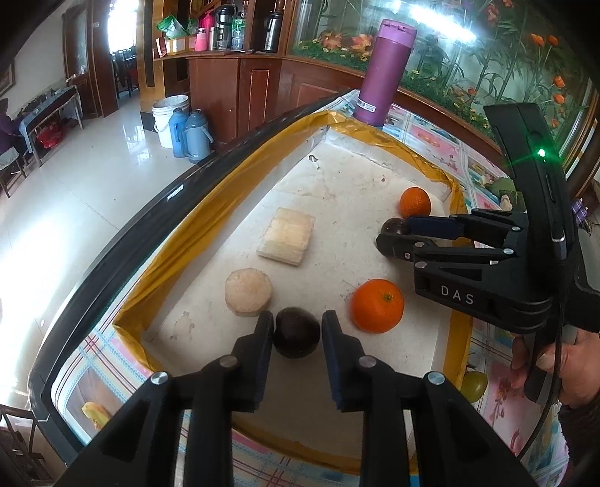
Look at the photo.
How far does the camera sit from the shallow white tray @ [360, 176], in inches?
About 9.4 in from the camera.
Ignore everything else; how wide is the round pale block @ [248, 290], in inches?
Somewhere near 1.1 in.
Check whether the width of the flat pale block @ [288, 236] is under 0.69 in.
nope
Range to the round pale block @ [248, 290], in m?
0.133 m, roughly.
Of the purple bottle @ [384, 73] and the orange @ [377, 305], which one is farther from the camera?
The purple bottle is deeper.
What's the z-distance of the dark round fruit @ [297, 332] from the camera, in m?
0.111 m from the camera.
